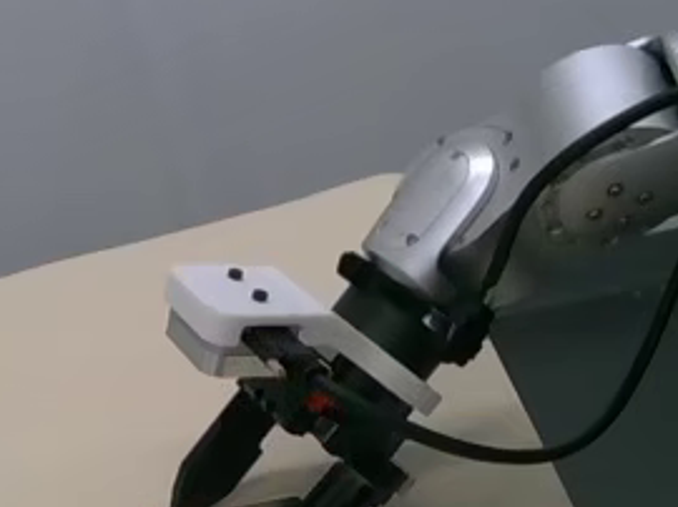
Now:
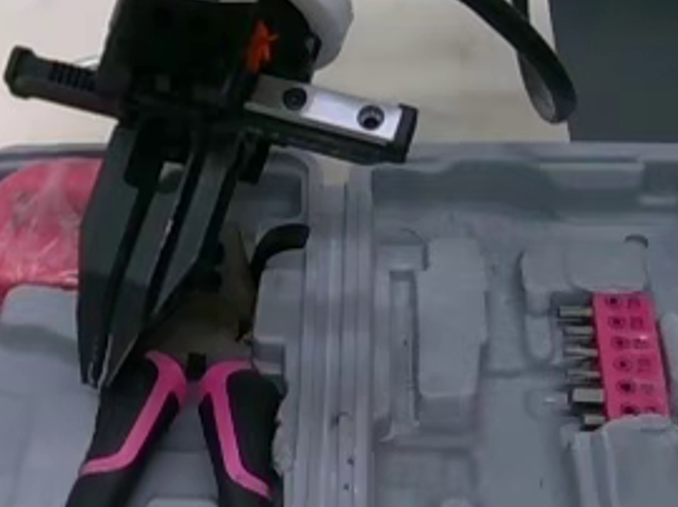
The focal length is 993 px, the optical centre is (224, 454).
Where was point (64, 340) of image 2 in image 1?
out of view
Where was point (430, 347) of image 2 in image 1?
out of view
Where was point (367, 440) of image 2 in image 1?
out of view
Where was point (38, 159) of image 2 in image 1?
out of view
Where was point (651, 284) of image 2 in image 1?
out of view
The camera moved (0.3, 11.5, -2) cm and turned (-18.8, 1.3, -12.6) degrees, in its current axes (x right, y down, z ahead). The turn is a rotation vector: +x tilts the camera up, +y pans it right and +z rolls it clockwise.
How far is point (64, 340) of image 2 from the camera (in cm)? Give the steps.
Same point in image 1: out of view, so can't triangulate
Depth ~ 29.0 cm
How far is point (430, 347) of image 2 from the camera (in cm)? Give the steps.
Same point in image 1: out of view, so can't triangulate
Depth ~ 27.1 cm
